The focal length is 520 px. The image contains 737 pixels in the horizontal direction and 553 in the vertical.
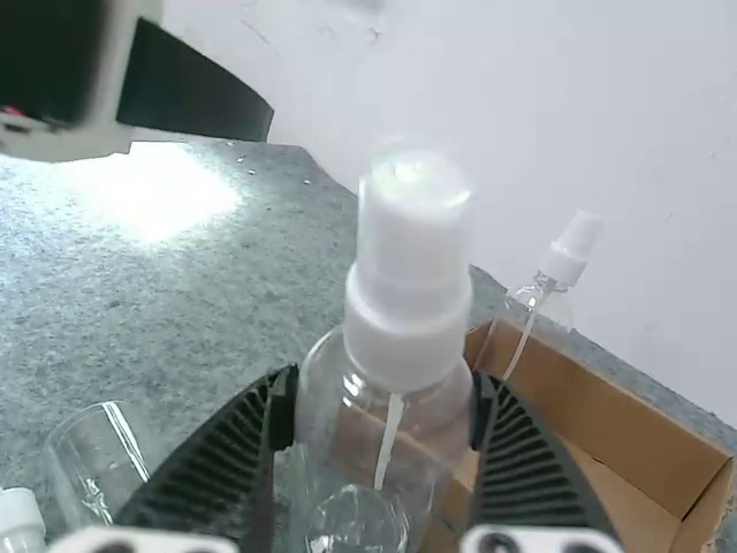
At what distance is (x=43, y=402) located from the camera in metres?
0.258

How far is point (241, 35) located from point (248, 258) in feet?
1.661

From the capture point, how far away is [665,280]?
43.2 centimetres

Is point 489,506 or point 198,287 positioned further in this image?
point 198,287

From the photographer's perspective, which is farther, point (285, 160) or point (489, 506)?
point (285, 160)

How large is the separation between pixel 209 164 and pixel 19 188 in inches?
8.29

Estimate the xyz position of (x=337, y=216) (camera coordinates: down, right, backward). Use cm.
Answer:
(-6.9, -4.7, -58.2)

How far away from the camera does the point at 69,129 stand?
0.112 metres

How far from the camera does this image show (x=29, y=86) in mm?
103

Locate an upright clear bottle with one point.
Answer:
(397,381)

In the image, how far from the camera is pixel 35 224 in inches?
15.71

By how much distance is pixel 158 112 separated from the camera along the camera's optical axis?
130 millimetres

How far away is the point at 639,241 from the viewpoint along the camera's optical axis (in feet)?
1.446

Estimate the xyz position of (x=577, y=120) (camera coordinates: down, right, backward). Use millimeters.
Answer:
(-138, 174, -459)

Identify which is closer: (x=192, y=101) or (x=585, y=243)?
(x=192, y=101)

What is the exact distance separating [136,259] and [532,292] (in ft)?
0.944

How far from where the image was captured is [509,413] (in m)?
0.109

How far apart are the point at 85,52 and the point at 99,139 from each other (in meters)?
0.019
